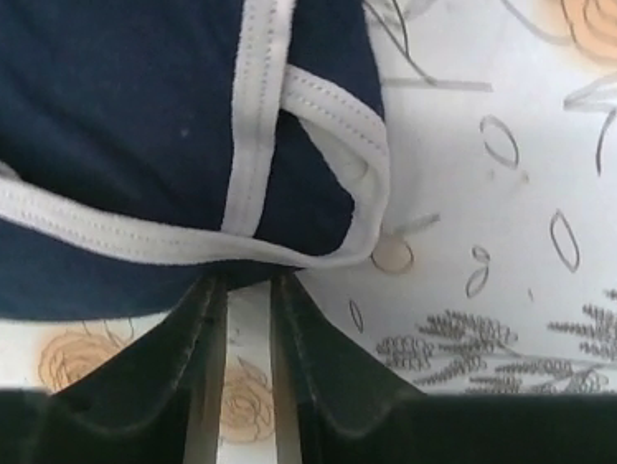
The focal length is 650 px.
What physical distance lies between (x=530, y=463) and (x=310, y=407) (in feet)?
0.14

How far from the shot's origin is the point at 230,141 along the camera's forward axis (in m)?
0.13

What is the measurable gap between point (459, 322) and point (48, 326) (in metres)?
0.11

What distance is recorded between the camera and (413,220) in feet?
0.46

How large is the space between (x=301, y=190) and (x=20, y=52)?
66mm

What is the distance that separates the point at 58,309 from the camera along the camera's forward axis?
0.519 ft

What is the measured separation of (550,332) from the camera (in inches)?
5.67

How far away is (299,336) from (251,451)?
92 millimetres

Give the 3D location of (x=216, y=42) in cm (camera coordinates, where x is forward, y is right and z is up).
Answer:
(12.4, -1.8, 3.7)

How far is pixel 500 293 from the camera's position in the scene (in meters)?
0.14

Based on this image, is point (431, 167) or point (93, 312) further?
point (93, 312)

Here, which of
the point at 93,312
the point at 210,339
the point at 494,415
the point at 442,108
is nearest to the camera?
the point at 494,415

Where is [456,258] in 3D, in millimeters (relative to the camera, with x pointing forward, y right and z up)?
(141, 31, -5)

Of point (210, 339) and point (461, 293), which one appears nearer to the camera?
point (210, 339)

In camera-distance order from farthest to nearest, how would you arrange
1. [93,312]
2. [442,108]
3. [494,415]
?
[93,312], [442,108], [494,415]

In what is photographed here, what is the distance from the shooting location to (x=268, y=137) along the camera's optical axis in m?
0.13

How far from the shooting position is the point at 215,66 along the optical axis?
12.7 cm

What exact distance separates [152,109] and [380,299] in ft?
0.22

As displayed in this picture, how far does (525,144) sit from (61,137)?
0.314ft

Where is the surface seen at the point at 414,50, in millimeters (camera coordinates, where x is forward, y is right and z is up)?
(124, 20, 35)

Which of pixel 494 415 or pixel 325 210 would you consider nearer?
pixel 494 415

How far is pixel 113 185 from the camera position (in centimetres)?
14.0

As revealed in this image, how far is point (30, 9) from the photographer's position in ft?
0.42
